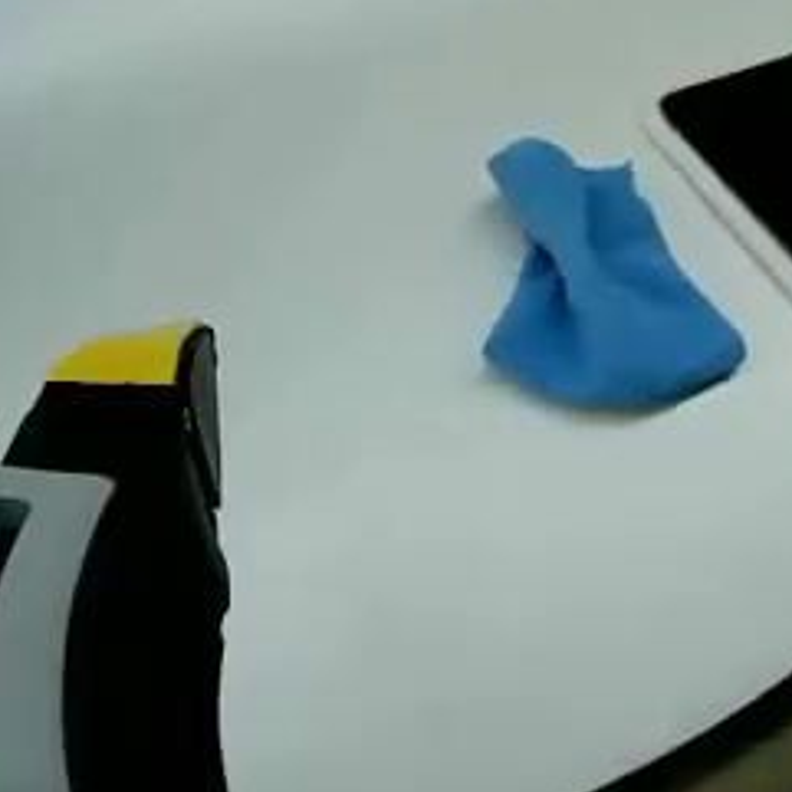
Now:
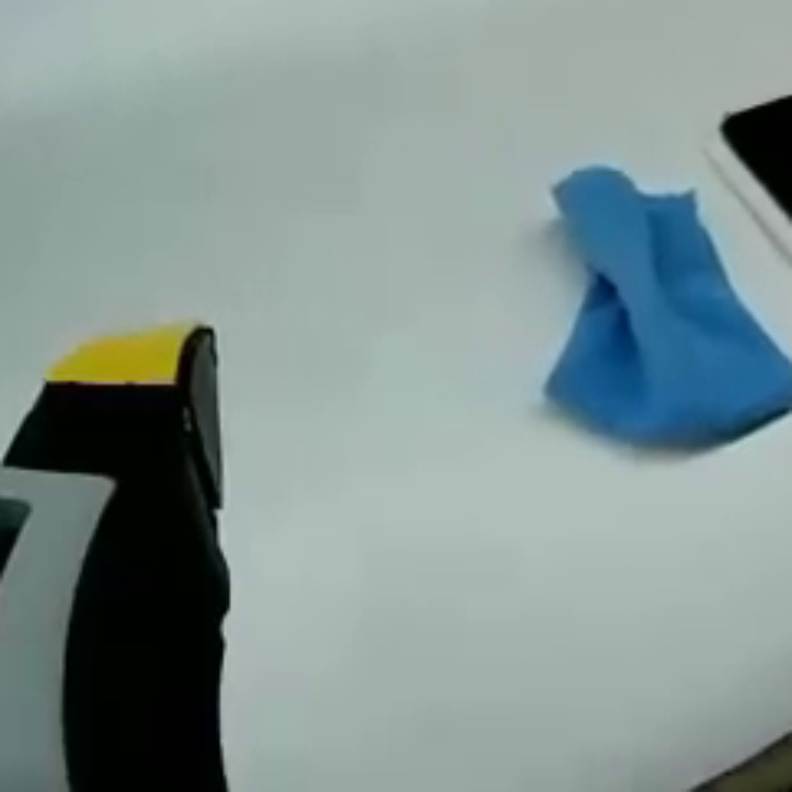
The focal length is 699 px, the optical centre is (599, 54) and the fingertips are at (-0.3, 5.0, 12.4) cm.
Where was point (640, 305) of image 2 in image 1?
[576, 271]
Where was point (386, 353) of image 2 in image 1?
[333, 328]
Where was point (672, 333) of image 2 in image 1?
[608, 298]
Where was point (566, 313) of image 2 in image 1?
[504, 282]
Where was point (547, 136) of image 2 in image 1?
[488, 118]
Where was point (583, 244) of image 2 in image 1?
[521, 217]
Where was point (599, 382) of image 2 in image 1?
[536, 346]
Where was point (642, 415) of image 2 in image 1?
[579, 378]
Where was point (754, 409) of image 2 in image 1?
[695, 372]
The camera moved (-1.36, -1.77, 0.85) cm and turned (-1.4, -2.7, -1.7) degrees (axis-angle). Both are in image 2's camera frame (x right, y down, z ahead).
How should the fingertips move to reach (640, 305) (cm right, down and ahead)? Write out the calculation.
Same point in image 1: (576, 271)
Lens distortion: too large to triangulate
Depth ≈ 24.1 cm
Right of the camera ≈ 1.5 cm
Down from the camera ≈ 9.1 cm
Offset = (right, down, depth) − fingertips = (1.5, 9.1, 24.1) − (-0.3, 5.0, 12.4) = (1.8, 4.1, 11.7) cm
Would closing now pinch that exact spot? no
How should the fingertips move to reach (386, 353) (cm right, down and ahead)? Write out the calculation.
Same point in image 1: (333, 328)
Lens distortion: large, but it has little effect on this depth
Corrected for the turn = (333, 328) rotated by (1.4, 2.7, 1.7) degrees = (365, 297)
Shift in y = 297 − 353 = -56 px
Pixels from centre = 297 − 54 = 243 px
Depth = (focal length × move down − pixels from centre × move ahead) ÷ shift = (699 × (-1.77) − 243 × 0.85) ÷ (-56) = (-1237.23 − 206.55) ÷ (-56) = -1443.78 ÷ (-56) = 25.8 cm
Right of the camera ≈ -8.8 cm
Down from the camera ≈ 12.3 cm
Offset = (right, down, depth) − fingertips = (-8.8, 12.3, 25.8) − (-0.3, 5.0, 12.4) = (-8.5, 7.3, 13.4) cm
Would closing now pinch that exact spot? no
